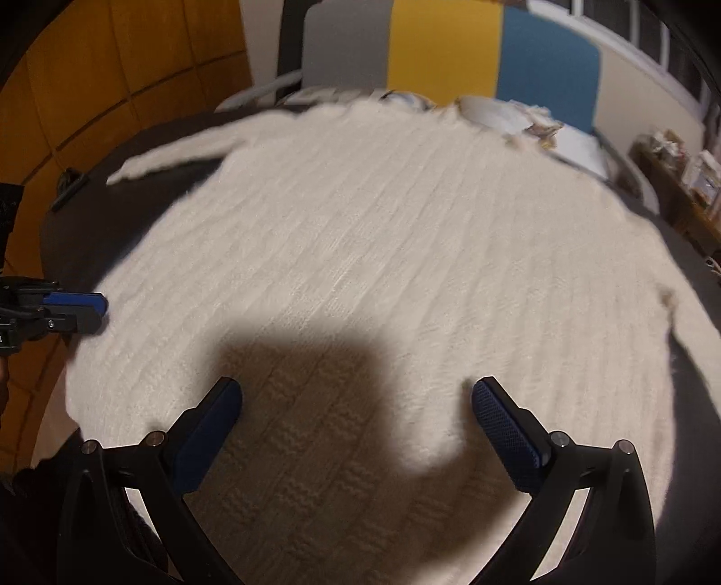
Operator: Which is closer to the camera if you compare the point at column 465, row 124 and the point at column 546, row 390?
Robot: point at column 546, row 390
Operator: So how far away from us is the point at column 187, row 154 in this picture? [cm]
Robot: 29.4
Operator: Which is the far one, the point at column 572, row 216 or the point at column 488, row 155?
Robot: point at column 488, row 155
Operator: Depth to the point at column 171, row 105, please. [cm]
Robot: 79.2
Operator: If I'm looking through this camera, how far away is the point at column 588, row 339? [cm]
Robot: 12.5
